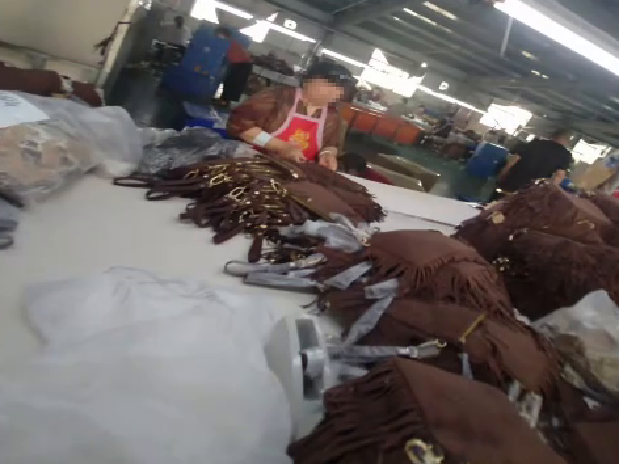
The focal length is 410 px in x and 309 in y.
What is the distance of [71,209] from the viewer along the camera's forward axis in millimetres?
963

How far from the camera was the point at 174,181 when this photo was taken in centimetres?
118.8

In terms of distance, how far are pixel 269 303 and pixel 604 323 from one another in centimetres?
76.3

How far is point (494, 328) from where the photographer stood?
0.843 metres

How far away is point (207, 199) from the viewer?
4.006 feet

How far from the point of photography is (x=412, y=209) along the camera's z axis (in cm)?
179.5

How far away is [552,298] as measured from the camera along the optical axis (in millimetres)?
1160

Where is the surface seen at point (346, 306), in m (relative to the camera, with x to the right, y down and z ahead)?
(0.078, 0.184, 0.867)

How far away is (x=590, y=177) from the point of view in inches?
79.76

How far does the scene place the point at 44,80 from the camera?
1220mm

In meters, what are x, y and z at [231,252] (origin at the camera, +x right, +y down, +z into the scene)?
(-0.164, 0.050, 0.990)

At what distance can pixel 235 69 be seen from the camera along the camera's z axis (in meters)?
6.691

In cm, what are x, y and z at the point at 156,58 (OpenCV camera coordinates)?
(-298.2, -442.6, 772.5)
